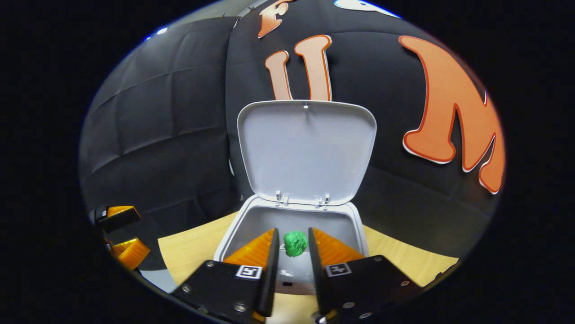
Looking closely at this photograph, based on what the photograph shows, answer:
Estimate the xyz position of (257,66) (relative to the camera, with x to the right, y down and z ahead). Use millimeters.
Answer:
(-107, -393, 386)

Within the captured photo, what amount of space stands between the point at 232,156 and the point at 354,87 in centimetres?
56.5

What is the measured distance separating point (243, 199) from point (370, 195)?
0.630 m

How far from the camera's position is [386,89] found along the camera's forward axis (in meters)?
0.225

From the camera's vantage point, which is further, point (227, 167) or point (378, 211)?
point (227, 167)

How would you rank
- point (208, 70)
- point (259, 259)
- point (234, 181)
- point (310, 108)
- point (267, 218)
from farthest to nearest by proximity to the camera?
point (234, 181) > point (208, 70) > point (267, 218) > point (310, 108) > point (259, 259)

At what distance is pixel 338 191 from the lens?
0.251m

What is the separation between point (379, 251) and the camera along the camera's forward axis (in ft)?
1.057

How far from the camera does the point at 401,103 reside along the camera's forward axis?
0.707 feet

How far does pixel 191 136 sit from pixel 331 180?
2.351 ft

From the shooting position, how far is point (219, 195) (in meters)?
0.781

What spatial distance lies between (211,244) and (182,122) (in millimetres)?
672

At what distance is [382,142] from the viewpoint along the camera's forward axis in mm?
304

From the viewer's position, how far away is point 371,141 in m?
0.205

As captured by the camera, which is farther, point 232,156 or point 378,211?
point 232,156

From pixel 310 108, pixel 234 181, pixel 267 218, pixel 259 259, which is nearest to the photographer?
pixel 259 259

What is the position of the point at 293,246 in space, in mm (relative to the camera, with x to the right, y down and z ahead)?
(5, 88, 118)

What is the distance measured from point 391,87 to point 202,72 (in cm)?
73.5

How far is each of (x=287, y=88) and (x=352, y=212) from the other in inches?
16.73

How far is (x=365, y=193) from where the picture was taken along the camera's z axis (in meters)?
0.418

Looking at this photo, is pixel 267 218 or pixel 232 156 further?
pixel 232 156

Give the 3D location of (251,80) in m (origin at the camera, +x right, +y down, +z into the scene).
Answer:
(-0.130, -0.340, 0.417)

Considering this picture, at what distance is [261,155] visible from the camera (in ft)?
0.773
